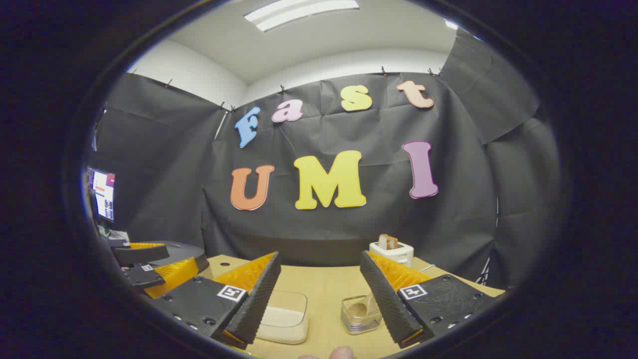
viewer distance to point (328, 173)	827mm
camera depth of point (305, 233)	802mm
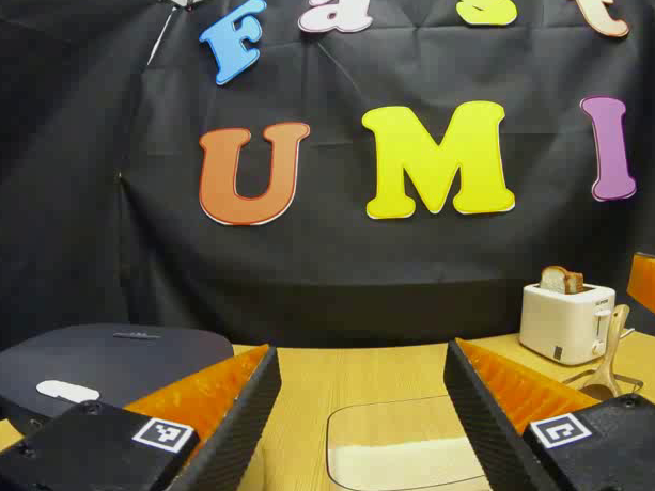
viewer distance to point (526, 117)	626mm
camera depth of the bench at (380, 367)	639mm
